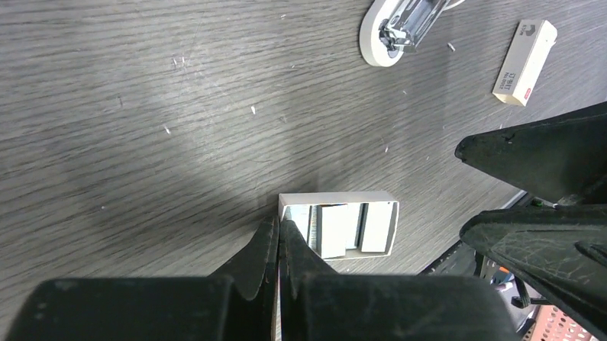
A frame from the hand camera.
the shallow pale holder at column 291, row 200 camera range - 14 cm
